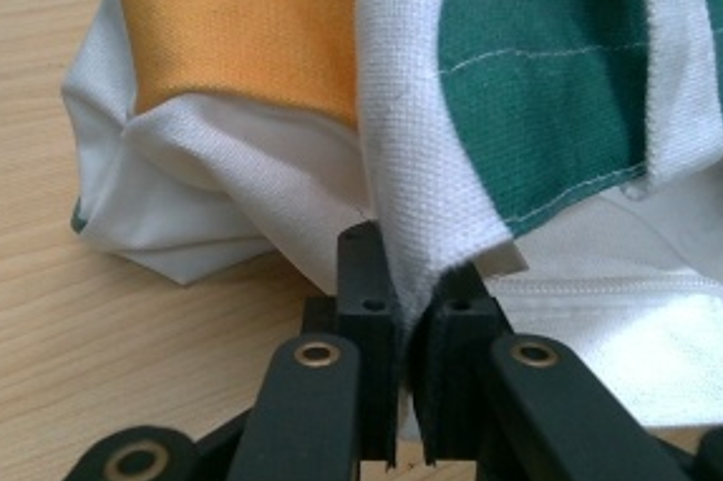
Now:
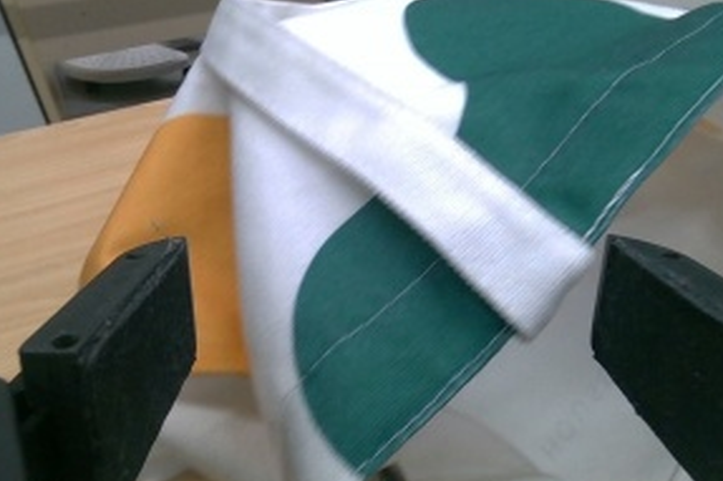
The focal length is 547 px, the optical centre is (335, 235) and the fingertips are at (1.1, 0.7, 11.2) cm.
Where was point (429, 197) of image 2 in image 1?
out of view
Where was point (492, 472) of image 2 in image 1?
[645, 271]
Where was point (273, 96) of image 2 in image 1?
out of view
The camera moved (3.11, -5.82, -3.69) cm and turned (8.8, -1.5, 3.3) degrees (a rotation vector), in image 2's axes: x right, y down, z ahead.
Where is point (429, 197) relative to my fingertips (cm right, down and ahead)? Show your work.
Match in image 1: out of view, so can't triangulate
Depth by eye ≈ 12.8 cm
Right of the camera = (x - centre x) · depth / focal length = (429 - 335) · 12.8 / 547 = 2.2 cm
Down from the camera = (y - centre y) · depth / focal length = (197 - 235) · 12.8 / 547 = -0.9 cm
From the fingertips = (right, down, depth) - fingertips = (2.2, -0.9, 12.8) - (1.1, 0.7, 11.2) = (1.1, -1.6, 1.6) cm
Between the fingers? no
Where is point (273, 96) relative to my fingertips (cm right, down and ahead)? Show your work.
Match in image 1: out of view, so can't triangulate
Depth by eye ≈ 15.5 cm
Right of the camera = (x - centre x) · depth / focal length = (273 - 335) · 15.5 / 547 = -1.8 cm
Down from the camera = (y - centre y) · depth / focal length = (96 - 235) · 15.5 / 547 = -3.9 cm
From the fingertips = (right, down, depth) - fingertips = (-1.8, -3.9, 15.5) - (1.1, 0.7, 11.2) = (-2.9, -4.6, 4.3) cm
Between the fingers? no
